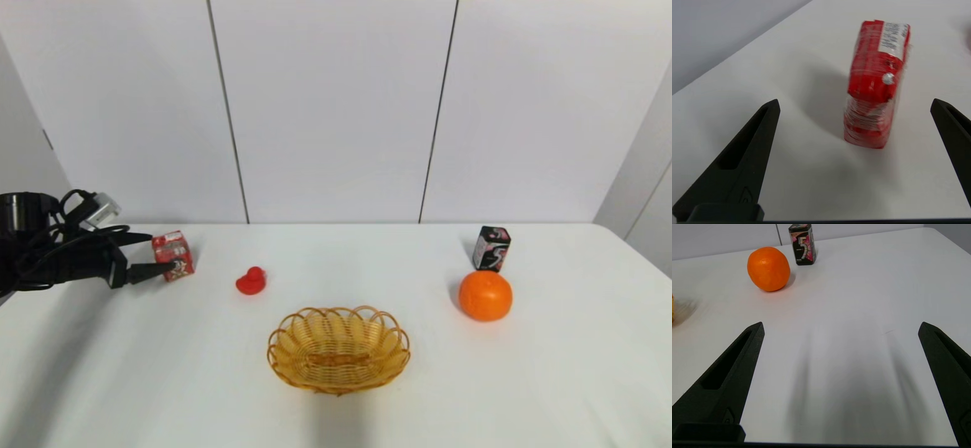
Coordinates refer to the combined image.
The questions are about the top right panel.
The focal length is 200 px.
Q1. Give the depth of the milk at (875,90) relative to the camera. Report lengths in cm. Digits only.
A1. 9.8

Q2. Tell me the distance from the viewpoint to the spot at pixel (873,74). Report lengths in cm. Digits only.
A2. 9.9

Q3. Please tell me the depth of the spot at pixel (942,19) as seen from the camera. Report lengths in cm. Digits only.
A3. 21.8

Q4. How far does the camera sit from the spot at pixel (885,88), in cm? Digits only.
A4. 9.7

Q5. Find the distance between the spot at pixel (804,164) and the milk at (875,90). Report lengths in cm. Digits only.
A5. 10.3

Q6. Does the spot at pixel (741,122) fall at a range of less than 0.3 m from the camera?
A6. yes

